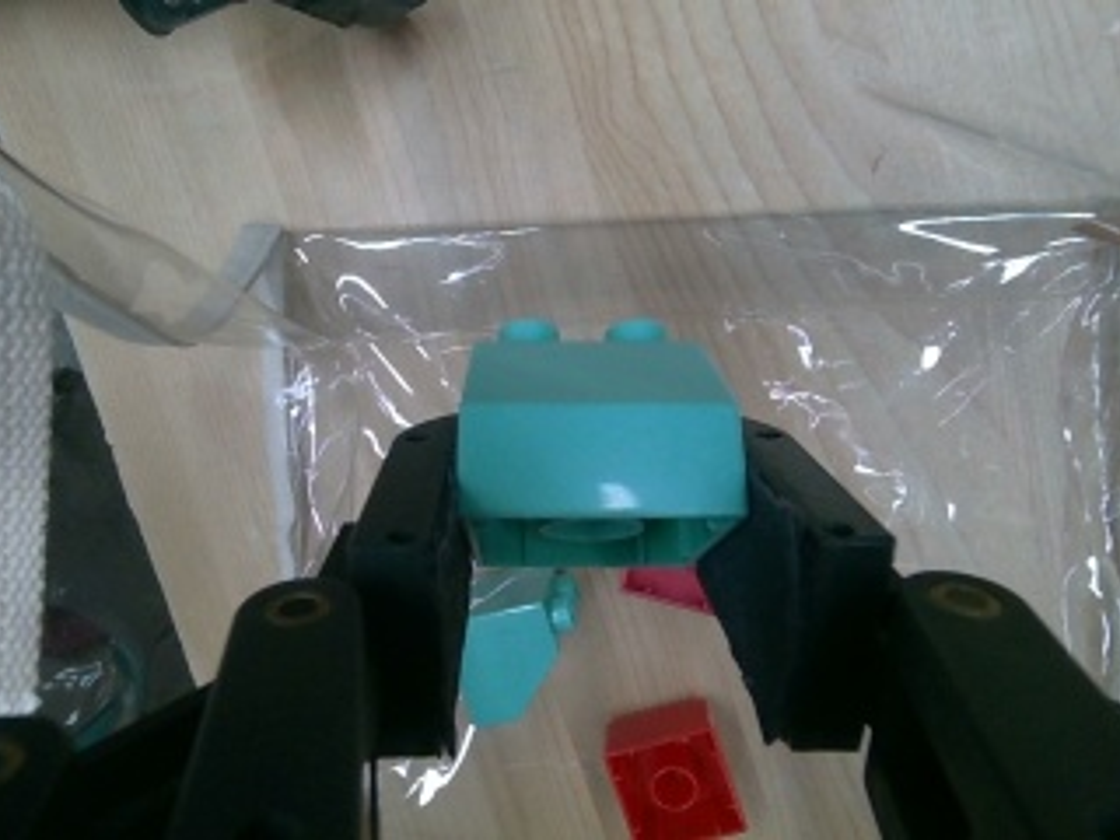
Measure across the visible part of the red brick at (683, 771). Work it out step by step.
Physical size ≈ 3.1 cm
Edges: (617, 793), (724, 759)
Size in the image = sqrt((724 - 617)^2 + (793 - 759)^2) = 112 px
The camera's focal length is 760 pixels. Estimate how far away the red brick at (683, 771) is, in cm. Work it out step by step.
Depth = focal length * physical size / size in the image = 760 * 3.1 / 112 = 21.0 cm
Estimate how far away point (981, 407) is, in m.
0.208
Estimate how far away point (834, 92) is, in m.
0.205
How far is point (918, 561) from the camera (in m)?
0.214
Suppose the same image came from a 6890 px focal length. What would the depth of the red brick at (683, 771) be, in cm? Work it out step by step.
Depth = focal length * physical size / size in the image = 6890 * 3.1 / 112 = 190.7 cm
